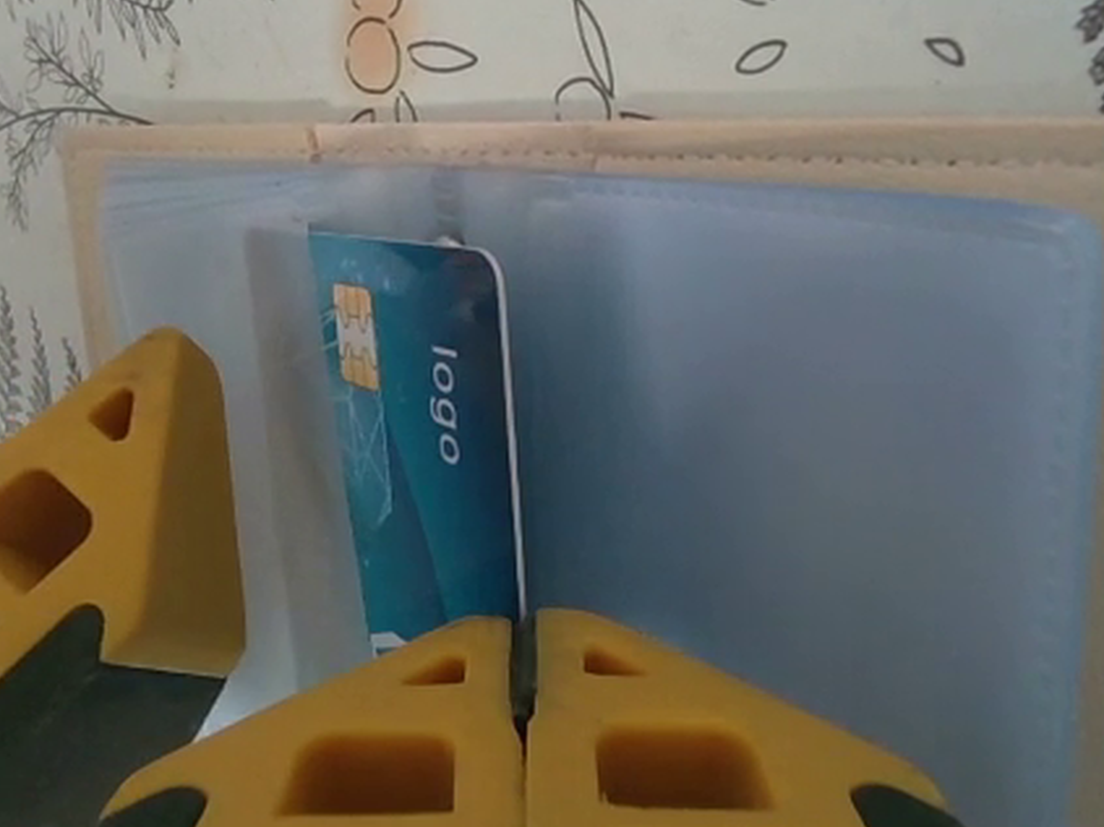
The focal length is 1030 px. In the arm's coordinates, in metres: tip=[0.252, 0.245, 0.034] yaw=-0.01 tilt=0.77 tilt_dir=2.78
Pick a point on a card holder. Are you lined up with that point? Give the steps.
Card holder: pixel (805, 429)
Where the gripper would land, going straight down: (640, 597)
Error right in the image ≈ 0.018 m
Error up in the image ≈ 0.023 m
Image right, in the arm's axes = (cos(yaw), sin(yaw)) = (cos(-0.01), sin(-0.01)) = (1.000, -0.010)
Image up, in the arm's axes = (-sin(yaw), cos(yaw)) = (0.010, 1.000)
Move = error right × image right + error up × image up = 0.018 × (1.000, -0.010) + 0.023 × (0.010, 1.000) = (0.018, 0.023) m
New position = tip + move = (0.252, 0.245) + (0.018, 0.023) = (0.270, 0.268) m
Distance to move = √(0.018² + 0.023²) = 0.029 m
Lined up (within 0.02 m)? 0.029 ≥ 0.02, so no
